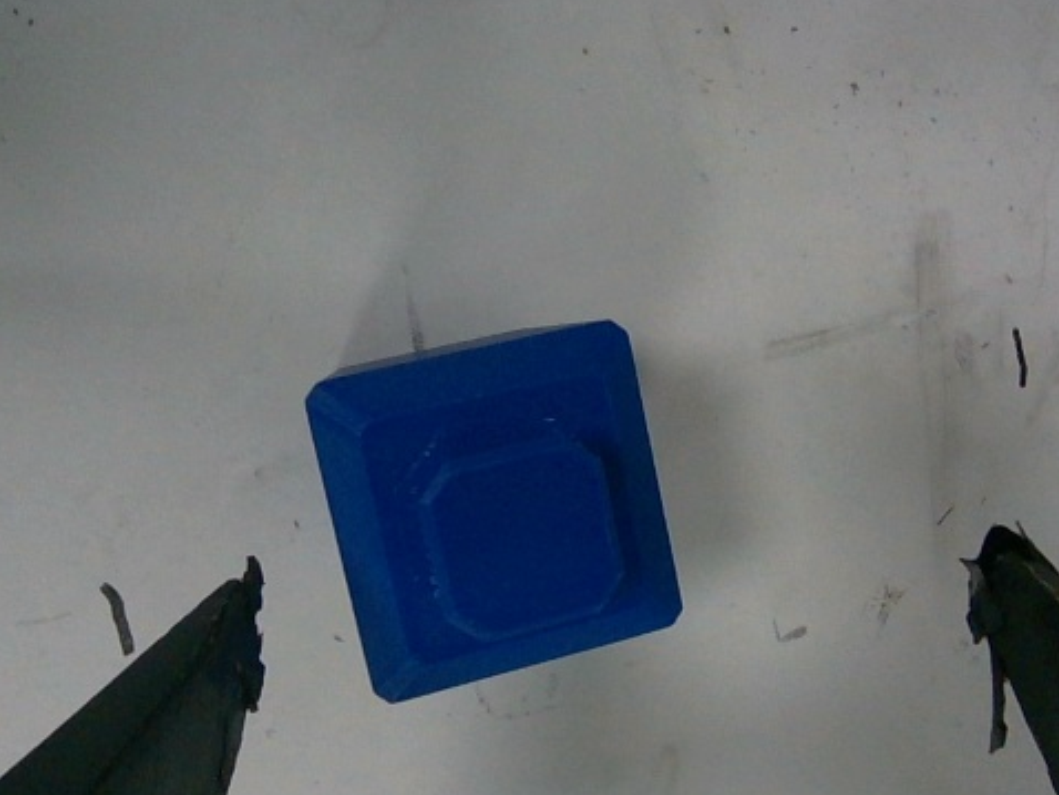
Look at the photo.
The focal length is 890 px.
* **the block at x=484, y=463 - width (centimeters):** 4.4
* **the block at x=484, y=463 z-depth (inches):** 4.1
